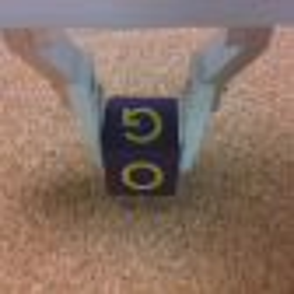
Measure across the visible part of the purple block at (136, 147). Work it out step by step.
Physical size ≈ 3.3 cm
Opposite edges: (103, 147), (176, 147)
Size in pixels = 176 − 103 = 73 px
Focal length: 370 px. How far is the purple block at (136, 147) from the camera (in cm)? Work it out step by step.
Depth = focal length × physical size / size in pixels = 370 × 3.3 / 73 = 16.7 cm
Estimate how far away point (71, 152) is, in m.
0.229
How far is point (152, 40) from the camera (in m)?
0.301
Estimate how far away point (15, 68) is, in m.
0.291
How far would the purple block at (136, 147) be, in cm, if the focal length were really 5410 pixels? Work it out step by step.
Depth = focal length × physical size / size in pixels = 5410 × 3.3 / 73 = 244.6 cm
